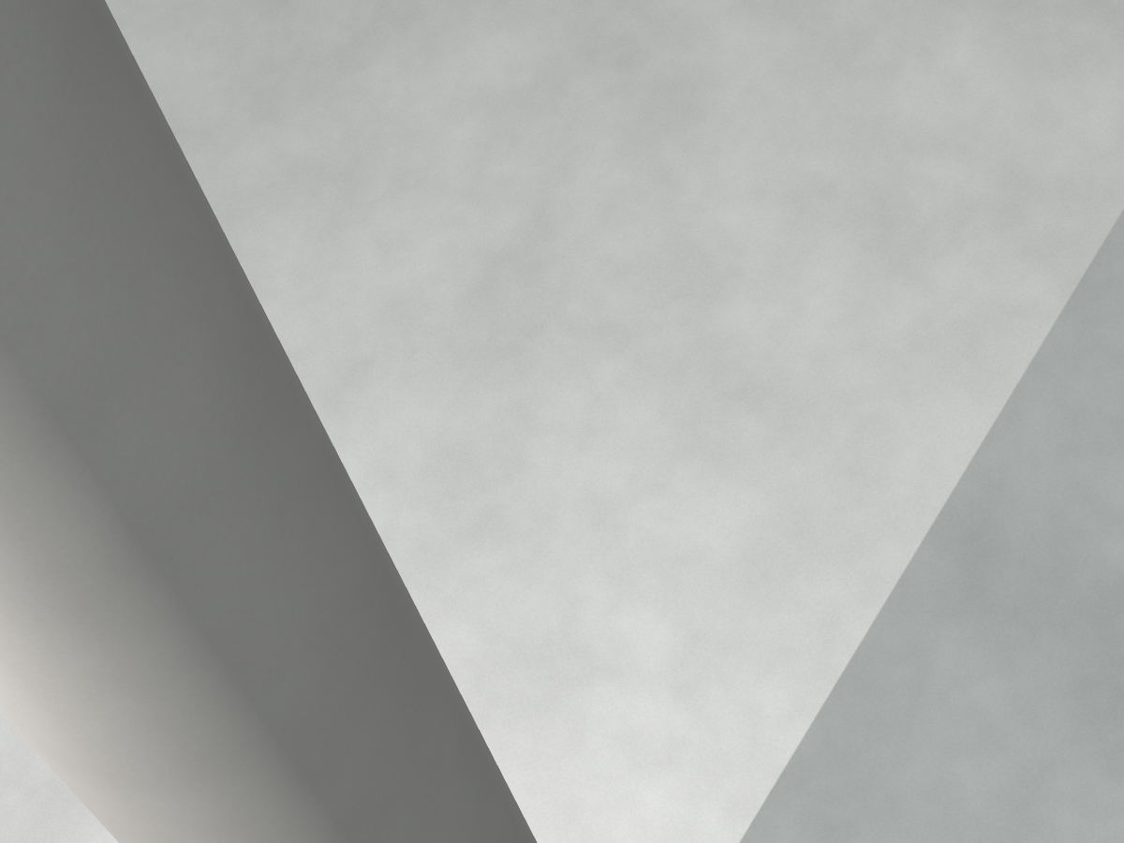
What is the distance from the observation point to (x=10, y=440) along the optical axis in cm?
24.7

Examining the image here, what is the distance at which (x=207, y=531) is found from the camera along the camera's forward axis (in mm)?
279

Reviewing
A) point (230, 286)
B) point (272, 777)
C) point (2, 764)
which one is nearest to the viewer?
point (230, 286)

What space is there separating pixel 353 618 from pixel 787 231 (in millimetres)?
520

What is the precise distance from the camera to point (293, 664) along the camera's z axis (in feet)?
1.016

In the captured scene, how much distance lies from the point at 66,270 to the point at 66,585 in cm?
5.2

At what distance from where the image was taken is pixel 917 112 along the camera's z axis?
826 mm

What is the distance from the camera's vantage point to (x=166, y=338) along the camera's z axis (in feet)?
0.839

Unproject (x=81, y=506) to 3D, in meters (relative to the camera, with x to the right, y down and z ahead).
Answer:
(-0.061, 0.011, 0.261)

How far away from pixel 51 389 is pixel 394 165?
25.31 inches

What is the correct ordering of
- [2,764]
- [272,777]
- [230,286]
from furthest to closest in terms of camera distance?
1. [2,764]
2. [272,777]
3. [230,286]

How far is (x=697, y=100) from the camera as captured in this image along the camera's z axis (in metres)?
0.855

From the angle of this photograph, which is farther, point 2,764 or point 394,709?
point 2,764

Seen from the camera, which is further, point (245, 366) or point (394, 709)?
point (394, 709)

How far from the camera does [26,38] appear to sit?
0.220 metres

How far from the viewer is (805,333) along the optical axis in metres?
0.793

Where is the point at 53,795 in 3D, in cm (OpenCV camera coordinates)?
(-19.4, 14.3, 78.3)

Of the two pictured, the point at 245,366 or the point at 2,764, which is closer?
the point at 245,366

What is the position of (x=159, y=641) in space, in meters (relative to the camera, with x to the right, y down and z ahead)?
(-0.056, 0.031, 0.287)

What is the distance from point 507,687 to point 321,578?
17.96 inches

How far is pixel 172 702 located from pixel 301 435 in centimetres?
4.3

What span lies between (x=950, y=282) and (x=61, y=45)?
1.959ft

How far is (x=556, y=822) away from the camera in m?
0.730
